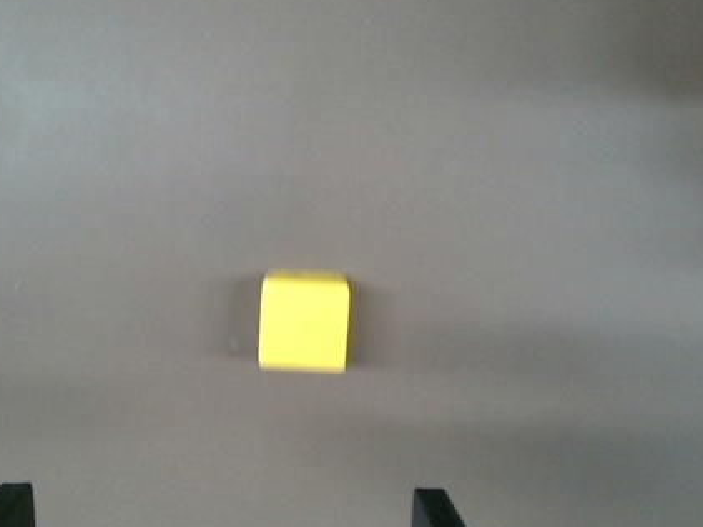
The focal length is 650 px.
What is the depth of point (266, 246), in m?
0.413
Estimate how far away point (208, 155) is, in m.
0.410
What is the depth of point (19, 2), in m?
0.409
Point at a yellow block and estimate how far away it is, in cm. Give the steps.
Pixel: (303, 305)
Opposite edges: (302, 371), (306, 273)
Span in pixels = sqrt((306 - 302)^2 + (371 - 273)^2) = 98 px
Actual span: about 5.4 cm
Distance from the camera = focal length * actual span / span in pixels = 650 * 5.4 / 98 = 35.8 cm
